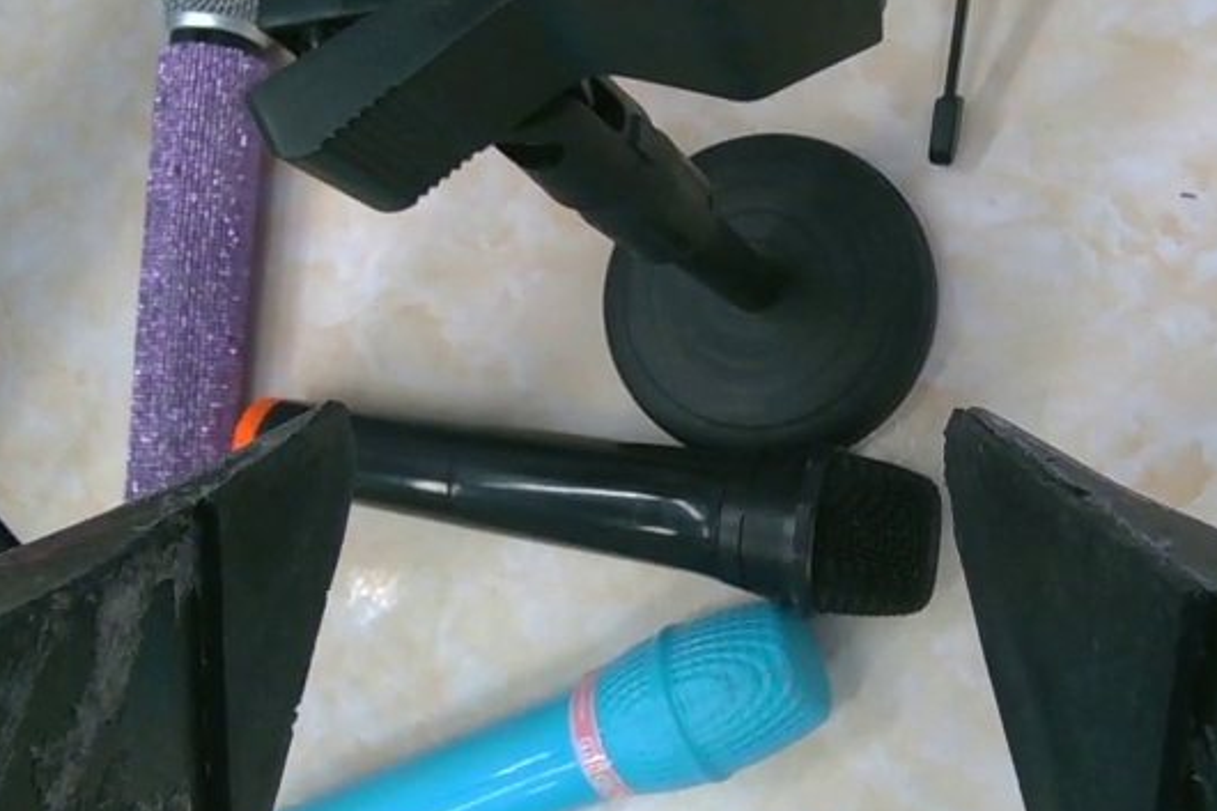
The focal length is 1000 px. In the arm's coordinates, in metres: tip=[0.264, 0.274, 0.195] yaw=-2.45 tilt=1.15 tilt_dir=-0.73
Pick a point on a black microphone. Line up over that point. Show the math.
Black microphone: at (811, 529)
Spot straight below the gripper: (805, 487)
Gap right in the image ~ 0.002 m
Gap up in the image ~ -0.012 m
Image right, in the arm's axes = (cos(yaw), sin(yaw)) = (cos(-2.45), sin(-2.45)) = (-0.770, -0.638)
Image up, in the arm's axes = (-sin(yaw), cos(yaw)) = (0.638, -0.770)
Move = gap right * image right + gap up * image up = 0.002 * (-0.770, -0.638) + (-0.012) * (0.638, -0.770) = (-0.009, 0.008) m
Goal = tip + move = (0.264, 0.274) + (-0.009, 0.008) = (0.255, 0.282) m
Distance to move = sqrt((-0.009)**2 + 0.008**2) = 0.012 m
Already lined up (within 0.02 m)? 0.012 < 0.02, so yes
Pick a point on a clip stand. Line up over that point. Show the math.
Clip stand: at (460, 12)
Spot straight below the gripper: (805, 487)
Gap right in the image ~ -0.008 m
Gap up in the image ~ 0.044 m
Image right, in the arm's axes = (cos(yaw), sin(yaw)) = (cos(-2.45), sin(-2.45)) = (-0.770, -0.638)
Image up, in the arm's axes = (-sin(yaw), cos(yaw)) = (0.638, -0.770)
Move = gap right * image right + gap up * image up = -0.008 * (-0.770, -0.638) + 0.044 * (0.638, -0.770) = (0.034, -0.029) m
Goal = tip + move = (0.264, 0.274) + (0.034, -0.029) = (0.298, 0.245) m
Distance to move = sqrt(0.034**2 + (-0.029)**2) = 0.045 m
Already lined up (within 0.02 m)? 0.045 >= 0.02, so no
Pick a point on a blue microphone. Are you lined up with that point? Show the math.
Blue microphone: at (710, 699)
Spot straight below the gripper: (805, 487)
Gap right in the image ~ -0.029 m
Gap up in the image ~ -0.057 m
Image right, in the arm's axes = (cos(yaw), sin(yaw)) = (cos(-2.45), sin(-2.45)) = (-0.770, -0.638)
Image up, in the arm's axes = (-sin(yaw), cos(yaw)) = (0.638, -0.770)
Move = gap right * image right + gap up * image up = -0.029 * (-0.770, -0.638) + (-0.057) * (0.638, -0.770) = (-0.014, 0.062) m
Goal = tip + move = (0.264, 0.274) + (-0.014, 0.062) = (0.250, 0.336) m
Distance to move = sqrt((-0.014)**2 + 0.062**2) = 0.064 m
Lined up (within 0.02 m)? 0.064 >= 0.02, so no
